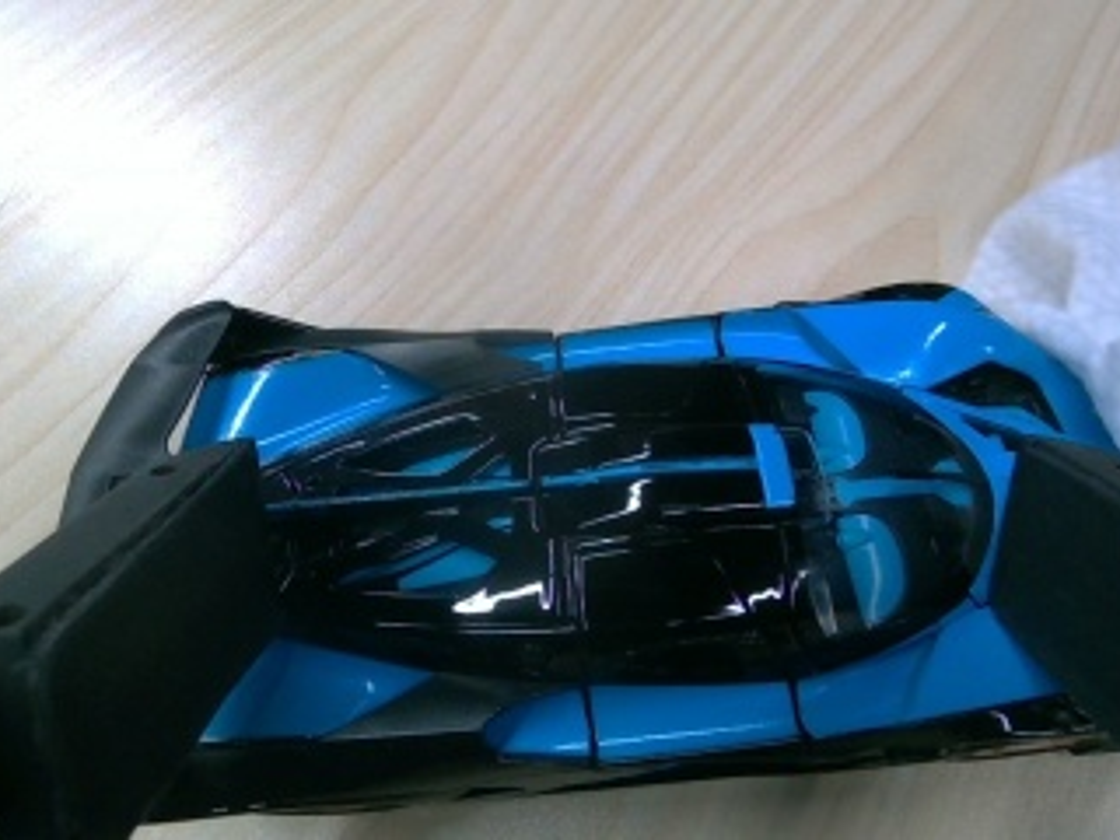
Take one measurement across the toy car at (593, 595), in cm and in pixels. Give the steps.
Actual size ~ 6.1 cm
Endpoints: (583, 335), (602, 786)
Apparent size = sqrt((602 - 583)**2 + (786 - 335)**2) = 451 px
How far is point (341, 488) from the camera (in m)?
0.096
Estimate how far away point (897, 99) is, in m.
0.177
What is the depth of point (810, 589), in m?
0.092
